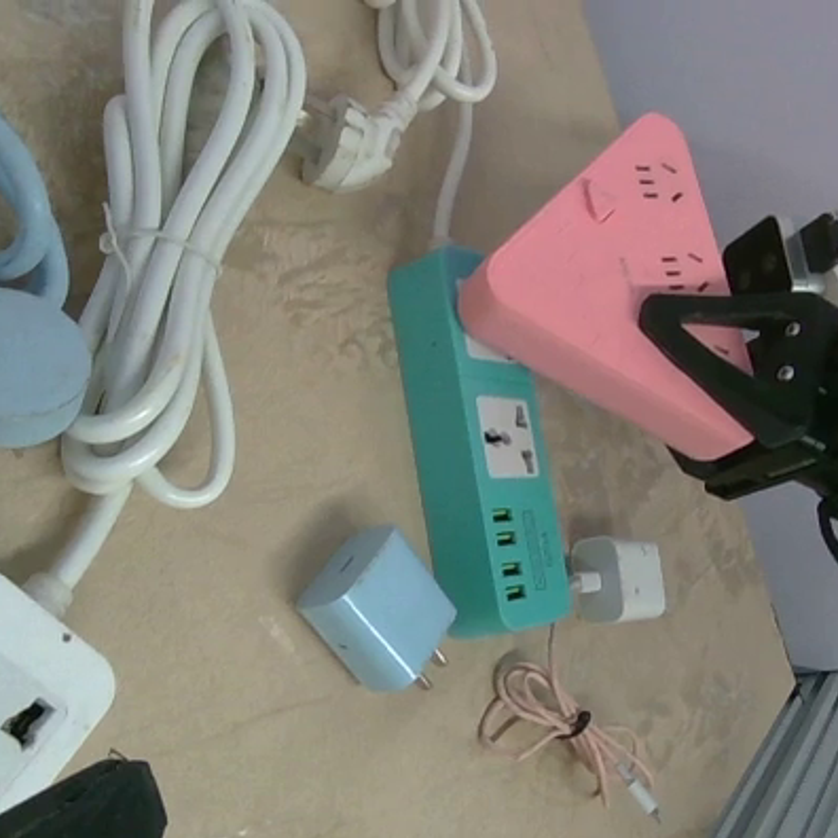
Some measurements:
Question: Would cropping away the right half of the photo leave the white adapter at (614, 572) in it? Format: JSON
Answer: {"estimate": "no"}

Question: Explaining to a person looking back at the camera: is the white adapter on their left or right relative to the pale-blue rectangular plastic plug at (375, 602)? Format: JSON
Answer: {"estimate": "left"}

